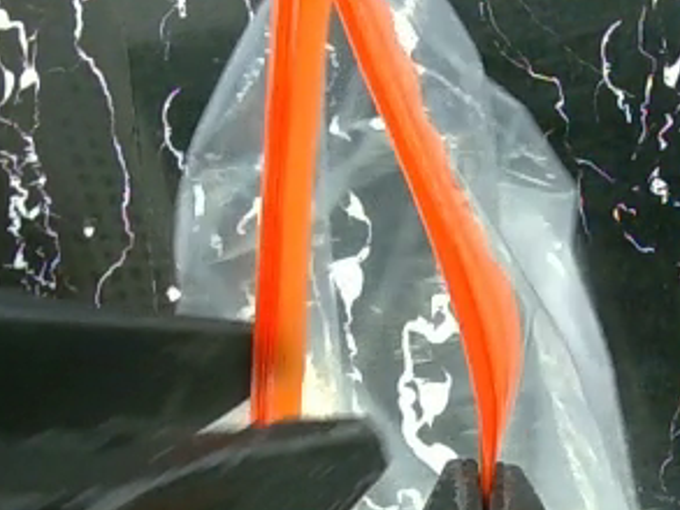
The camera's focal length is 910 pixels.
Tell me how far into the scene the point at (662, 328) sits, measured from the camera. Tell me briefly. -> Measured from the camera, the point at (662, 328) is 0.348 m away.
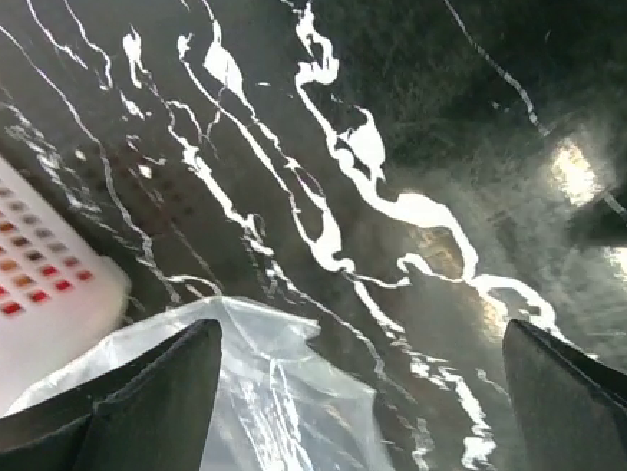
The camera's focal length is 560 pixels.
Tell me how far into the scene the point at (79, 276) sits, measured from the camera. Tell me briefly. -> Measured from the camera, the point at (79, 276) is 0.301 m away.
